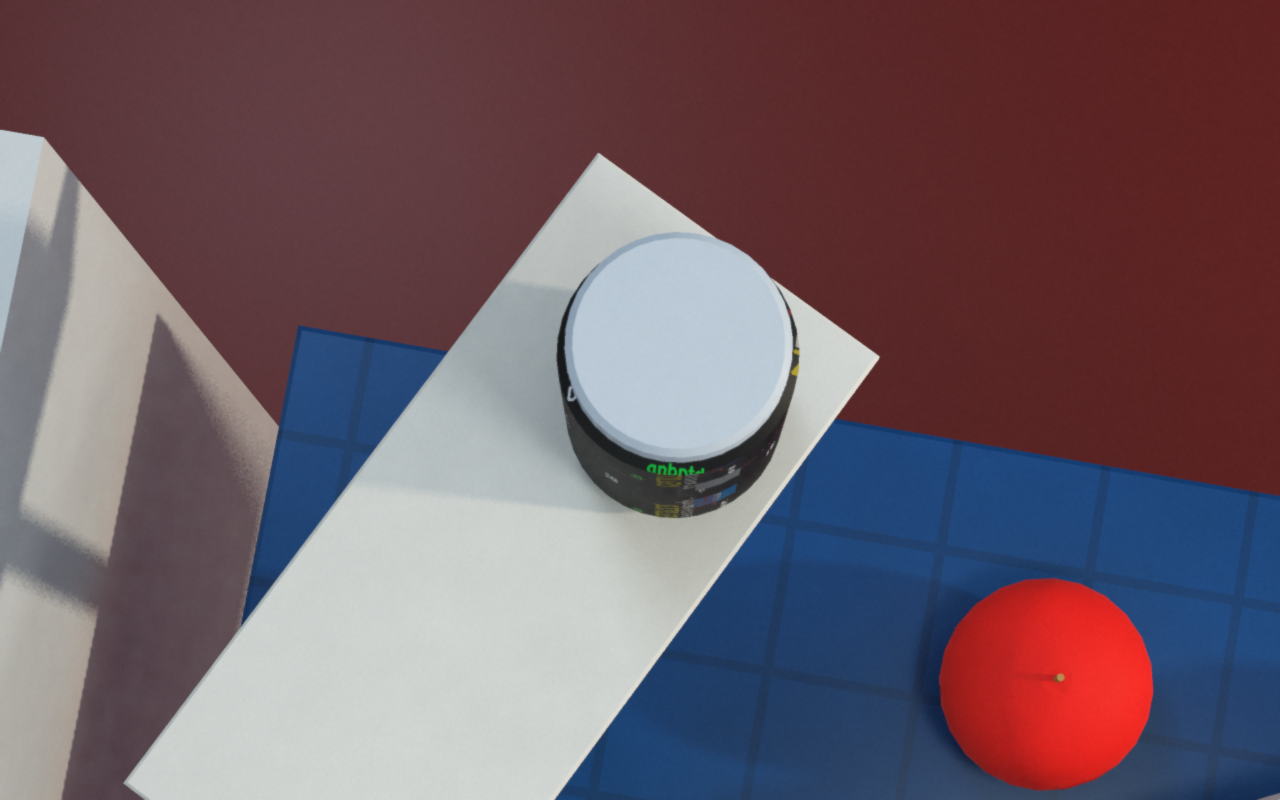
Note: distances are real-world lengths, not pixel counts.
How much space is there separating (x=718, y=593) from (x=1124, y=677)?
0.157 metres

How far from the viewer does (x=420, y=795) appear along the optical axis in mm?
1024

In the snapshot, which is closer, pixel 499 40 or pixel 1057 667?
pixel 1057 667

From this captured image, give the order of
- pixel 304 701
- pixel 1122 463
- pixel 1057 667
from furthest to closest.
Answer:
pixel 1122 463, pixel 1057 667, pixel 304 701

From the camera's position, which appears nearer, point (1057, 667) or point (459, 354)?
point (459, 354)

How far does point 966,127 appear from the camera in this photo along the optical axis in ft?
6.509

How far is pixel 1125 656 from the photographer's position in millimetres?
1217

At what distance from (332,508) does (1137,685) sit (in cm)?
32.9

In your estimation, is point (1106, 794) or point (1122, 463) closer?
point (1106, 794)

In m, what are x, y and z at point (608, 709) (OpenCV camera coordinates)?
(-0.009, 0.091, 1.027)

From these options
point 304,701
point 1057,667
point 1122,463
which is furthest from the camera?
point 1122,463

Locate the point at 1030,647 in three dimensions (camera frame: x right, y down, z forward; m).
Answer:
(0.135, 0.086, 1.210)

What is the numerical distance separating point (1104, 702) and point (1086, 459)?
75.8cm

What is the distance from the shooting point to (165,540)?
143.9cm

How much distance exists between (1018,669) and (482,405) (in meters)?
0.263

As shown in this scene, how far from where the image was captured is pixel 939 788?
1.271 meters

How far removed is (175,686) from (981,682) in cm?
46.1

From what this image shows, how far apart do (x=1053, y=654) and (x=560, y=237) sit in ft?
0.887

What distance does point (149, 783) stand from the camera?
3.360 feet

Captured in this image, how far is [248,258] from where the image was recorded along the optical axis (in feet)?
6.477

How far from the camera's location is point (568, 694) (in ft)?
3.372

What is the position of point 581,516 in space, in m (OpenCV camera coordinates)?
(-0.017, 0.035, 1.035)

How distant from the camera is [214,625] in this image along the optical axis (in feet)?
5.359
